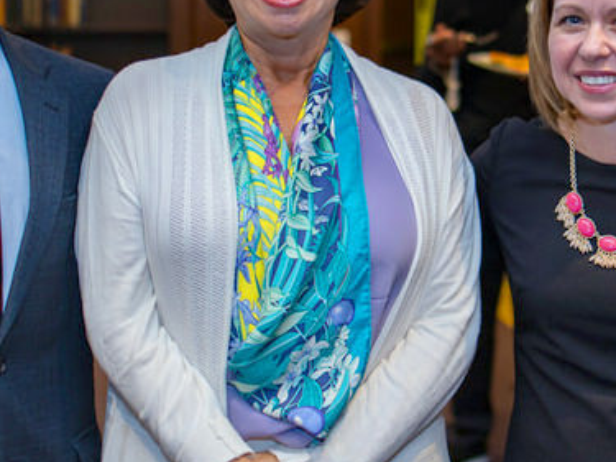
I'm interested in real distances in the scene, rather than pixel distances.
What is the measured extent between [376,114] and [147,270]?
39 centimetres

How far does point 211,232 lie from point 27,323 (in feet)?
0.89

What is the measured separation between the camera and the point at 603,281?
5.94 feet

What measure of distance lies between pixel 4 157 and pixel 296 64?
0.41 m

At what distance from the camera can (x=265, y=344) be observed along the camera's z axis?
1.80m

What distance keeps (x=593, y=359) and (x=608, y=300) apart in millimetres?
84

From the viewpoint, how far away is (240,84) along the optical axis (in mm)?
1888

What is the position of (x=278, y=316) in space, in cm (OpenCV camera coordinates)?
(-4, 11, 178)

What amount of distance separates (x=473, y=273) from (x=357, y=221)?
20 cm

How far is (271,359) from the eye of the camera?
1808mm

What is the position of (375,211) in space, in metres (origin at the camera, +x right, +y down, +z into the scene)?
(0.09, -0.03, 1.84)

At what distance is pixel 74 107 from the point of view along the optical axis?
194 centimetres

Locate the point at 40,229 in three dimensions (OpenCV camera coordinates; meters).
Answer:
(-0.35, 0.00, 1.82)

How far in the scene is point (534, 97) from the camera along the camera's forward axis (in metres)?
1.98

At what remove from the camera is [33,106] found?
1.90m

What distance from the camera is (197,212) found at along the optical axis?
1775 millimetres

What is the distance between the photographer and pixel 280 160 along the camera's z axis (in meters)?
1.85

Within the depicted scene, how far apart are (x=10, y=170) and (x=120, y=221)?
0.61ft
